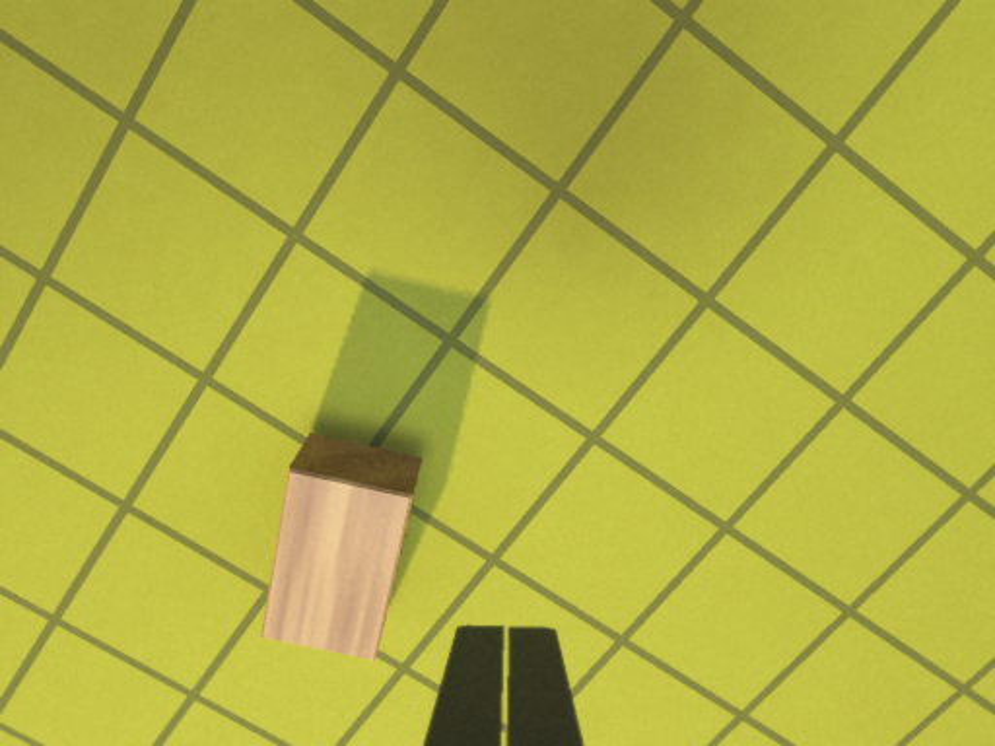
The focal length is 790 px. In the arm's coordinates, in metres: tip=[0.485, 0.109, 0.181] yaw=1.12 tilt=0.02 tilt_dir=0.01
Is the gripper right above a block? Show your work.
Block: pixel (339, 544)
Going straight down, the gripper lands at: (508, 380)
Offset right in the image ≈ -0.045 m
Offset up in the image ≈ -0.040 m
Image right, in the arm's axes = (cos(yaw), sin(yaw)) = (cos(1.12), sin(1.12)) = (0.436, 0.900)
Image up, in the arm's axes = (-sin(yaw), cos(yaw)) = (-0.900, 0.436)
Move = offset right × image right + offset up × image up = -0.045 × (0.436, 0.900) + (-0.040) × (-0.900, 0.436) = (0.016, -0.058) m
Goal = tip + move = (0.485, 0.109) + (0.016, -0.058) = (0.501, 0.051) m
Length of the move = √(0.016² + (-0.058)²) = 0.060 m
Lined up (within 0.02 m)? 0.060 ≥ 0.02, so no
